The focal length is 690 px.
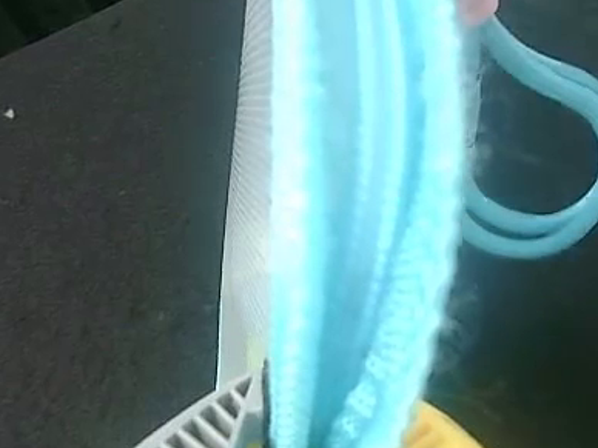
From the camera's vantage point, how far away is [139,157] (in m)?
0.339

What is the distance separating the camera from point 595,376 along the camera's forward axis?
0.793 ft

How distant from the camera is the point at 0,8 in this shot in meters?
0.642

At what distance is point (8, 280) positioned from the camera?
33.2cm

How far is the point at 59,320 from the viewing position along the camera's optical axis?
12.27 inches

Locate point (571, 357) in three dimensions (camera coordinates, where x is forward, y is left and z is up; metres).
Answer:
(0.249, -0.101, -0.050)

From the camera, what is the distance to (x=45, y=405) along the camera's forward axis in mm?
294

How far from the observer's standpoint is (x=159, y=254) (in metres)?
0.308

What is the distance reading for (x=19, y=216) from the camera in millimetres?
348

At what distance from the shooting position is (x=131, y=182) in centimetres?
33.3

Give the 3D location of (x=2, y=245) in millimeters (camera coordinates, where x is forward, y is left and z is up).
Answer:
(343, 139, -11)

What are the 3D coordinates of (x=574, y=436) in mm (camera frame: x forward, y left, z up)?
(232, -96, -74)

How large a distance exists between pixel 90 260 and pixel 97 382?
5.8cm
